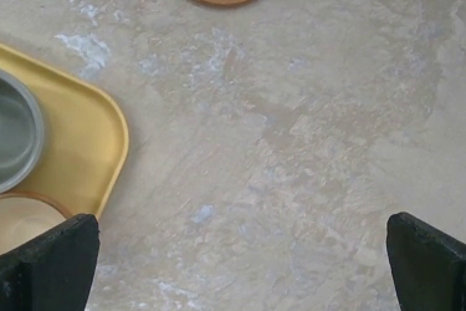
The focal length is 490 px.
For alignment with the tray seen at <95, 123>, what lateral step should the arm take in inches?
3.6 to the left
How far to go forward till I'm level with the tray seen at <95, 123> in inches?
5.1
